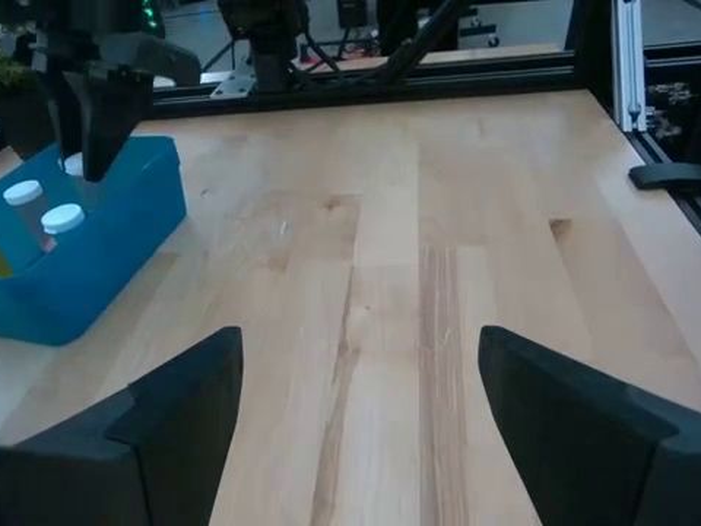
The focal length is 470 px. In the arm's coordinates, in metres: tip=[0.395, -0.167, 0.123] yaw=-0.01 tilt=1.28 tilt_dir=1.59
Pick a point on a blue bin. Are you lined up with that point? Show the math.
Blue bin: at (40, 307)
Where the gripper would land if lowered vertically: below the picture
Error right in the picture ≈ -0.190 m
Error up in the picture ≈ 0.136 m
Picture right, in the arm's axes = (cos(yaw), sin(yaw)) = (cos(-0.01), sin(-0.01)) = (1.000, -0.010)
Picture up, in the arm's axes = (-sin(yaw), cos(yaw)) = (0.010, 1.000)
Move = error right × picture right + error up × picture up = -0.190 × (1.000, -0.010) + 0.136 × (0.010, 1.000) = (-0.189, 0.138) m
Target = tip + move = (0.395, -0.167) + (-0.189, 0.138) = (0.206, -0.029) m
Length of the move = √((-0.189)² + 0.138²) = 0.234 m
Lined up (within 0.02 m)? 0.234 ≥ 0.02, so no
